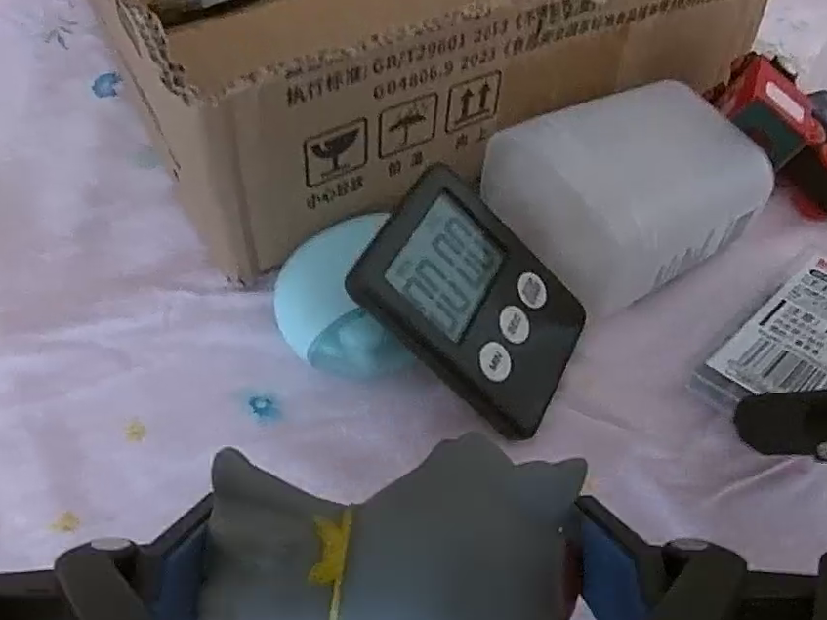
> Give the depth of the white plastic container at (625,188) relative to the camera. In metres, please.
It's 0.202 metres away.
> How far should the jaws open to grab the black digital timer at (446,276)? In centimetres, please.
About 6.6 centimetres, judging by the image.
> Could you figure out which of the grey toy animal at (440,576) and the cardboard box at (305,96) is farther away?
The cardboard box.
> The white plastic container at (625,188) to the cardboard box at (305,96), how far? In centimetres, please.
Somewhere around 9.5 centimetres.
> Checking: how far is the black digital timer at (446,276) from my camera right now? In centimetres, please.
Depth: 19.4 centimetres.
